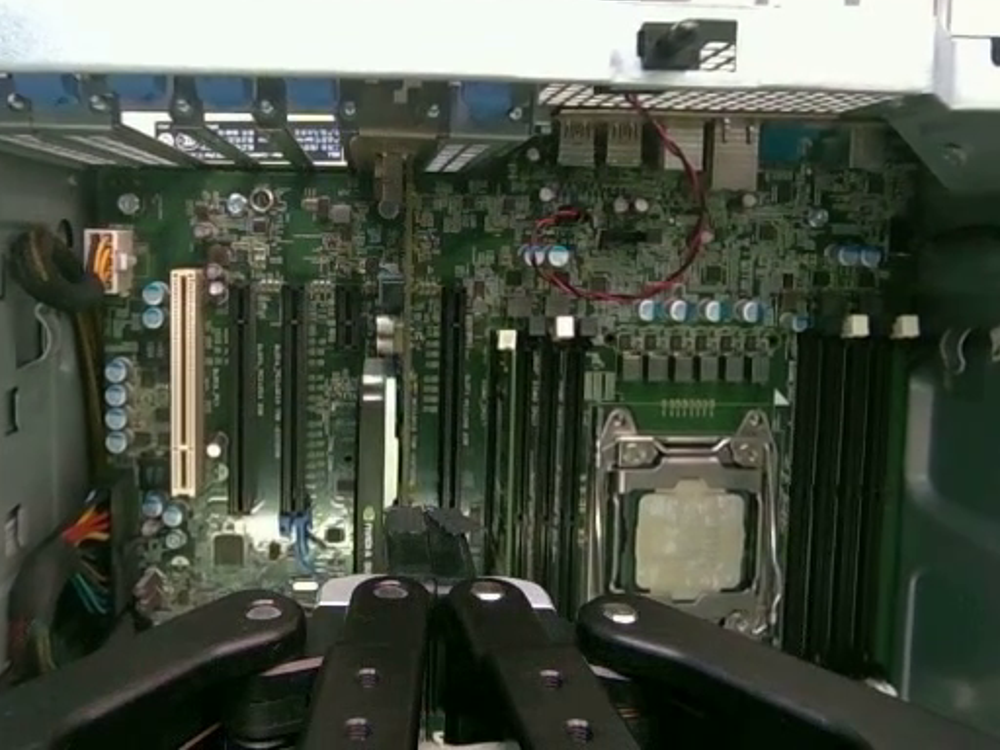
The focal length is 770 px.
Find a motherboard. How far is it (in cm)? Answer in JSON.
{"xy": [543, 350], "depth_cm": 30.0}
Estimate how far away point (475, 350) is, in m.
0.302
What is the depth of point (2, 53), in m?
0.145
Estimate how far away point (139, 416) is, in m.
0.298
